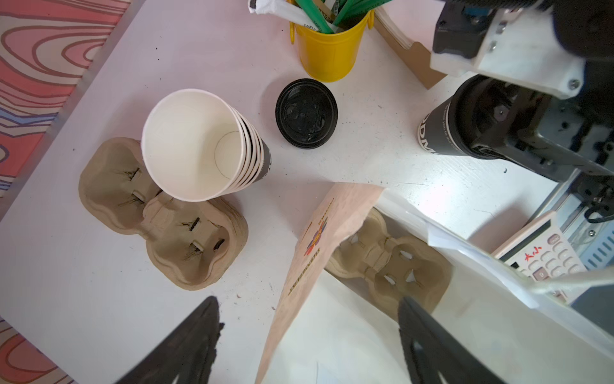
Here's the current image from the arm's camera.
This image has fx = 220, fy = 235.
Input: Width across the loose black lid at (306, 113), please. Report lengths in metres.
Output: about 0.094 metres
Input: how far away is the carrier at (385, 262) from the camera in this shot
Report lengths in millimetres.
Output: about 332 millimetres
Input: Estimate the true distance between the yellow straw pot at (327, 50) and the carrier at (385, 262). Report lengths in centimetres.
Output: about 29.3 centimetres
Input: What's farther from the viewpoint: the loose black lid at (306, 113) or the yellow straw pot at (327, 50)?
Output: the loose black lid
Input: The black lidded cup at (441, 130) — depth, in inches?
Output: about 10.4 inches
